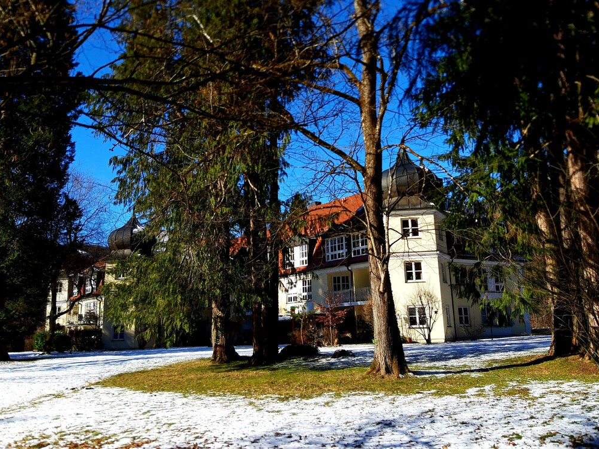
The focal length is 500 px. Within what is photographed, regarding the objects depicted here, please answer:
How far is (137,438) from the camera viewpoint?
6.10 meters

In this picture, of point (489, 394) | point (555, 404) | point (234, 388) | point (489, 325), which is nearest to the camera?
point (555, 404)

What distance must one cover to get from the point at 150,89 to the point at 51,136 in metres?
1.77

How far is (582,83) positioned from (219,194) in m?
8.89

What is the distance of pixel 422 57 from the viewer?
495 cm

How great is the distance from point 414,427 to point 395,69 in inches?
170

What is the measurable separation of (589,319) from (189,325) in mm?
11803

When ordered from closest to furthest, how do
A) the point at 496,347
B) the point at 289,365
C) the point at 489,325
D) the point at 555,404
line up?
the point at 555,404 < the point at 289,365 < the point at 496,347 < the point at 489,325

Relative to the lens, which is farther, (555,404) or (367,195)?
(367,195)

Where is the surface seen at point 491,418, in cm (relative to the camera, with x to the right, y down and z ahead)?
(246, 248, 646)

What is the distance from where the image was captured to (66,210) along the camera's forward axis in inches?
994

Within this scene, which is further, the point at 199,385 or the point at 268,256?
the point at 268,256

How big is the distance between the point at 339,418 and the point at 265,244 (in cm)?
600

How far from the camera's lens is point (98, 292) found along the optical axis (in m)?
36.7

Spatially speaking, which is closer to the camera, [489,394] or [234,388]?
[489,394]

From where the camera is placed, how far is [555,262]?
5.25 m

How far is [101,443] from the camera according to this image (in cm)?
591

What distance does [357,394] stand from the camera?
910 cm

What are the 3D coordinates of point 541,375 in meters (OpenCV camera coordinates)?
(5.20, 3.26, 10.88)

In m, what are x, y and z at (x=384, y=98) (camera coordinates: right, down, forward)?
(1.79, -2.67, 10.65)

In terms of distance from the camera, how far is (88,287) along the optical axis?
44777 millimetres

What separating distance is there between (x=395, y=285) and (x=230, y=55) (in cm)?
2559

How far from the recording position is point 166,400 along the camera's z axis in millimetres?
9579
